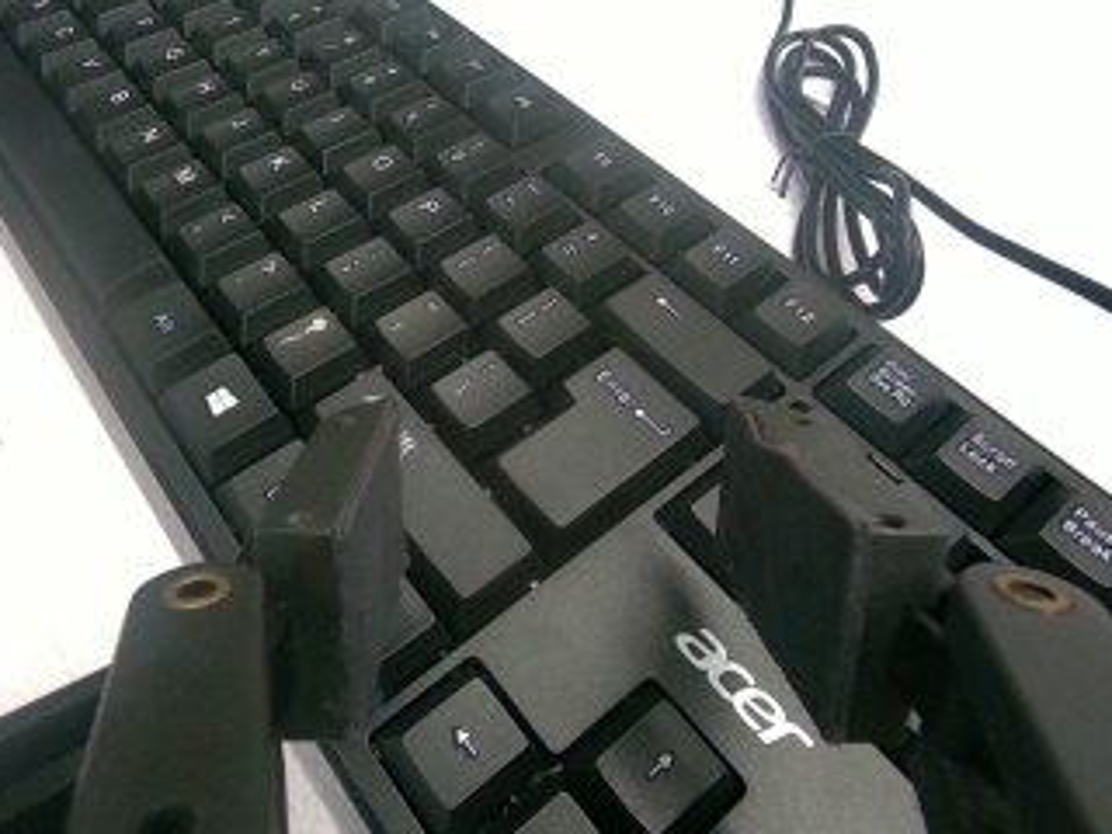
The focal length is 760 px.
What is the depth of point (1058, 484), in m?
0.127
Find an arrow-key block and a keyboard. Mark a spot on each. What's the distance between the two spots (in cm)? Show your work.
Arrow-key block: at (456, 752), depth ~ 10.4 cm
Keyboard: at (331, 220), depth ~ 15.9 cm
Difference across the image ~ 9.2 cm
Depth difference = 15.9 - 10.4 = 5.5 cm
Total distance = sqrt(difference across the image**2 + depth difference**2) = sqrt(9.2**2 + 5.5**2) = 10.7 cm
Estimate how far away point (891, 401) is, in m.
0.134
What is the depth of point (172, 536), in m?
0.140
